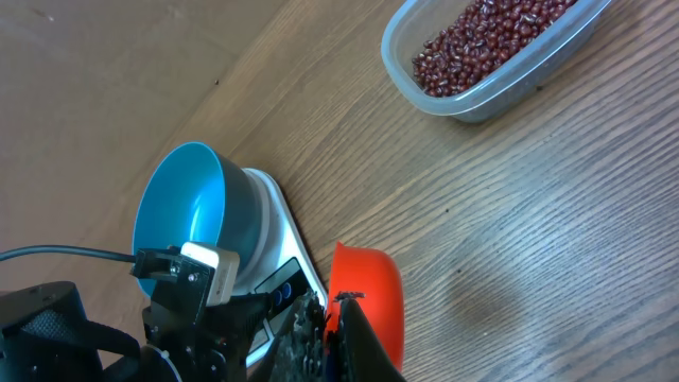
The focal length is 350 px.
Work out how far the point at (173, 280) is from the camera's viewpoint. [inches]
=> 10.0
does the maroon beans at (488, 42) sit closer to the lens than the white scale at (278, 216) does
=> Yes.
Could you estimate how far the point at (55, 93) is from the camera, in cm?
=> 49.4
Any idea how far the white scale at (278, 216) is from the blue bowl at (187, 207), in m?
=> 0.132
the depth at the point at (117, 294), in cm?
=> 60.0
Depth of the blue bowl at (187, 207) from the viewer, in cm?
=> 43.0
